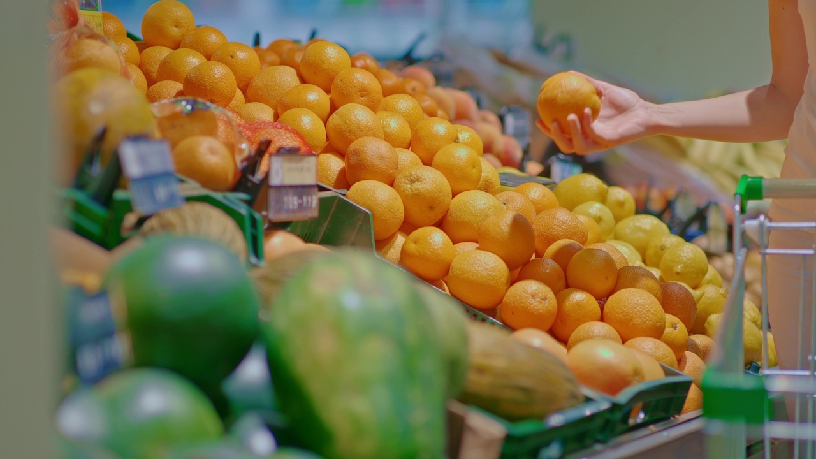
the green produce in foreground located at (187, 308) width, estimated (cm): 14.8
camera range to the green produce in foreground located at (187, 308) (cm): 82.2
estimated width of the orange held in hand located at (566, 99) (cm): 8.4
